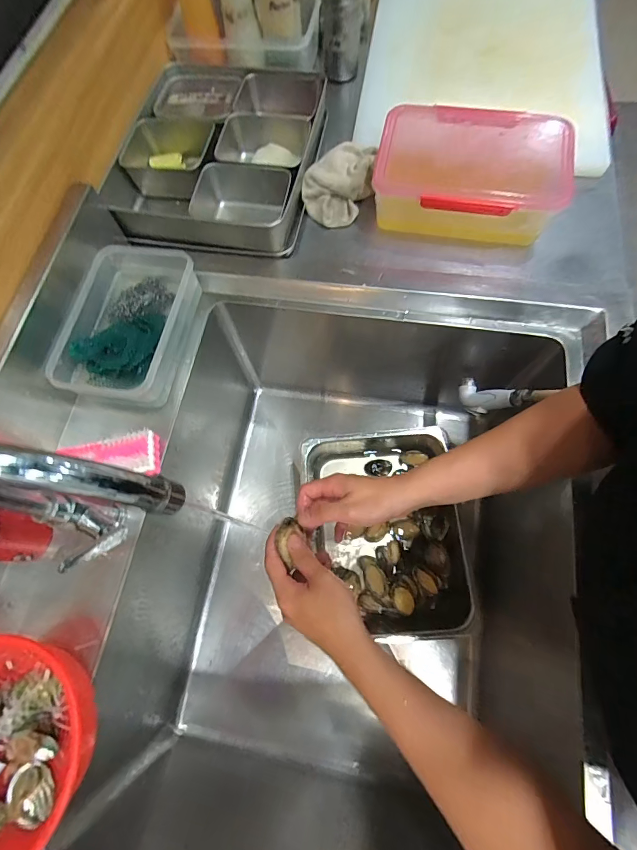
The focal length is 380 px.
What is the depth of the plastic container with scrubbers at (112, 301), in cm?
52.7
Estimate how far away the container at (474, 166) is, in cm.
55.2
